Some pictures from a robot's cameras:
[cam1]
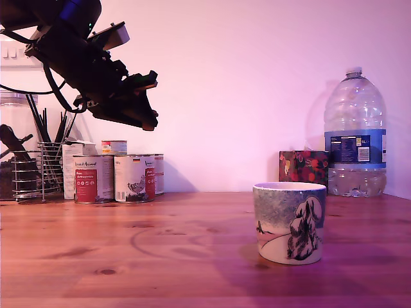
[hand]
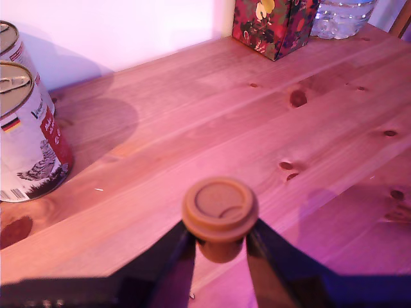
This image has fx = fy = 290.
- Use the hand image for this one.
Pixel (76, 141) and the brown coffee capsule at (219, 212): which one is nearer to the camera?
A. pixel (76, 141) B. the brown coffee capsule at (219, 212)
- B
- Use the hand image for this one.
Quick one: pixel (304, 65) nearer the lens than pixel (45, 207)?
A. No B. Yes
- A
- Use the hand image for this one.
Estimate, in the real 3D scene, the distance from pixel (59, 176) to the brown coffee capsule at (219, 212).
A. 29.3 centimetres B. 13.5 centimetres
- A
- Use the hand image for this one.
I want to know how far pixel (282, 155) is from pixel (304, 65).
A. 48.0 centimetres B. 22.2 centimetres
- B
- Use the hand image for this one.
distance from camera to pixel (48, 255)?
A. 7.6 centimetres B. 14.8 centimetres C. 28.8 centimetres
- C
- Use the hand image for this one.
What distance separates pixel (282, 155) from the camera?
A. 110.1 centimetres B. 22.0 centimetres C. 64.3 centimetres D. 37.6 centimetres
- D
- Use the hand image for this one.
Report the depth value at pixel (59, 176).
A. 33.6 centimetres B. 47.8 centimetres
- A
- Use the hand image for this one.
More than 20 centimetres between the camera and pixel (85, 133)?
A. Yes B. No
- A
